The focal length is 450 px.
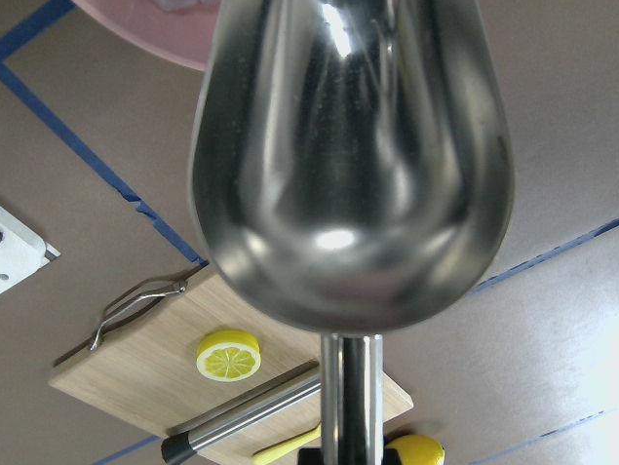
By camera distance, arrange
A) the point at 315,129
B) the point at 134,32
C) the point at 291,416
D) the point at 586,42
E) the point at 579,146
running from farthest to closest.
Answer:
the point at 291,416 → the point at 579,146 → the point at 586,42 → the point at 134,32 → the point at 315,129

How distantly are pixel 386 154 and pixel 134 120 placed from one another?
0.246 m

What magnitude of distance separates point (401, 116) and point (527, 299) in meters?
0.446

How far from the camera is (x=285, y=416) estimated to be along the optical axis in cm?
52.1

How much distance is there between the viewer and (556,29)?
1.006 ft

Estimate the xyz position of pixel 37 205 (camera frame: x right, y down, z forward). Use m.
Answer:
(-0.199, -0.020, 0.330)

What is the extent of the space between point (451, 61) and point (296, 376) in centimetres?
40.5

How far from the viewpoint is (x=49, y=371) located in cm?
44.0

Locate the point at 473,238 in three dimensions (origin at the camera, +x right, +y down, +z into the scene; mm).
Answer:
(41, 1, 113)

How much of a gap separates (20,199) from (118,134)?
0.092 metres

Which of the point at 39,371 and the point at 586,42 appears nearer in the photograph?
the point at 586,42

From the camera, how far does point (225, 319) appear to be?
0.410 m

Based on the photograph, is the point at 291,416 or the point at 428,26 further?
the point at 291,416

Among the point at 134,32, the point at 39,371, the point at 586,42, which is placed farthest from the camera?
the point at 39,371

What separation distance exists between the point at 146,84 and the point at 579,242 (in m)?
0.413

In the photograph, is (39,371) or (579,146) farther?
(39,371)

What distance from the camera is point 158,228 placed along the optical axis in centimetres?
35.9

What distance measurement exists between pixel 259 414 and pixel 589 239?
0.375 metres

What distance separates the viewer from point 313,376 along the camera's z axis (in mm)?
457

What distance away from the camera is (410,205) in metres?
0.106

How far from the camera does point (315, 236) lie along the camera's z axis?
4.16 inches

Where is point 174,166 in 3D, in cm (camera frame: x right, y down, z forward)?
(-9.8, -4.8, 32.8)

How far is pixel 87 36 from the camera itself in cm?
26.7
